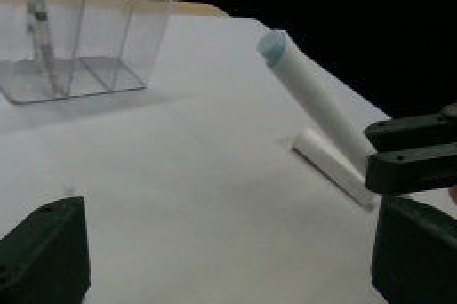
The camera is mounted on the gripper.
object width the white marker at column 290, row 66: 1.3 cm
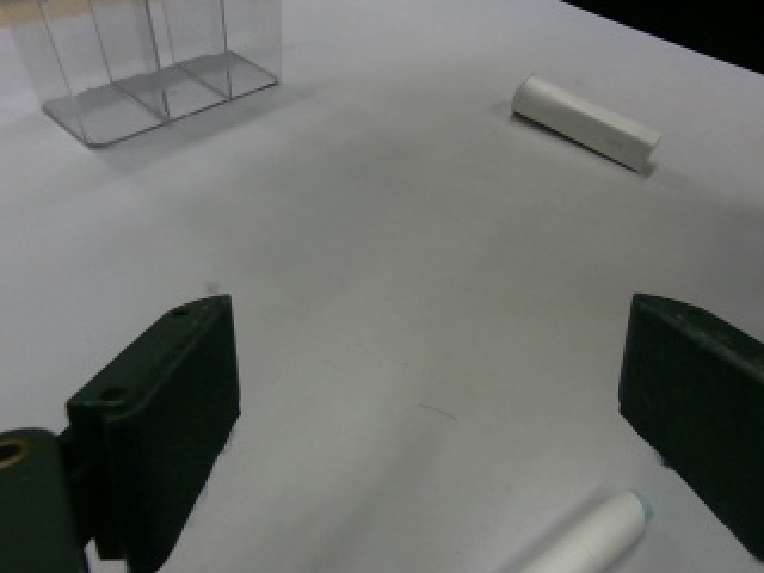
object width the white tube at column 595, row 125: 2.4 cm
